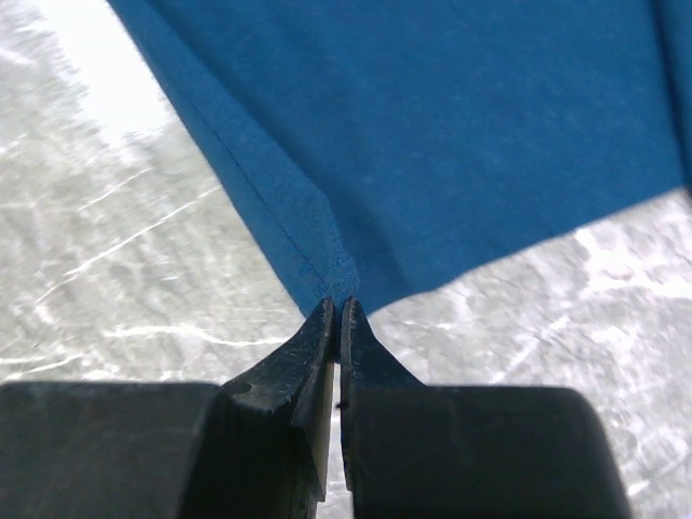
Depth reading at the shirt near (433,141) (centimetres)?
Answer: Somewhere near 20.4 centimeters.
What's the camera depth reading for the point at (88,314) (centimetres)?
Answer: 20.6 centimeters.
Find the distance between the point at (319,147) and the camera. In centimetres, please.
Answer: It's about 19.9 centimeters away.
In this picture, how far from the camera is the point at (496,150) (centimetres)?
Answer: Its depth is about 20.9 centimeters.
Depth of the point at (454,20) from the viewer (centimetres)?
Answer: That's 19.4 centimeters.
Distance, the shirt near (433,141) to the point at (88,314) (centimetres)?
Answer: About 18.8 centimeters.
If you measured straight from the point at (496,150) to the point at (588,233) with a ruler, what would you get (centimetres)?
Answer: 7.0 centimeters or so.
